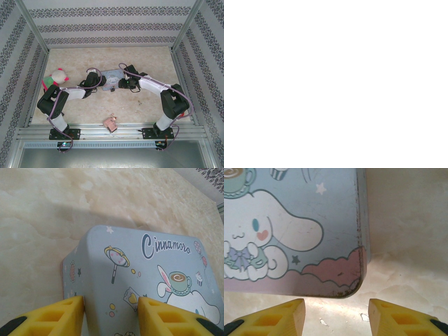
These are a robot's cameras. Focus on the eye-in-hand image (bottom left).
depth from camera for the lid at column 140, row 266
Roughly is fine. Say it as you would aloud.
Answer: Eleven centimetres.
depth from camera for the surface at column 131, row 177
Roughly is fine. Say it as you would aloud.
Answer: Twenty-eight centimetres.
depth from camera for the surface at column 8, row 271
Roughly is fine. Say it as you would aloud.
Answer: Twelve centimetres.
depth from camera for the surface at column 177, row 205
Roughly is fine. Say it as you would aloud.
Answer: Thirty-six centimetres.
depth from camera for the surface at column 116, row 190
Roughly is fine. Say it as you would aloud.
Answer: Twenty-four centimetres.
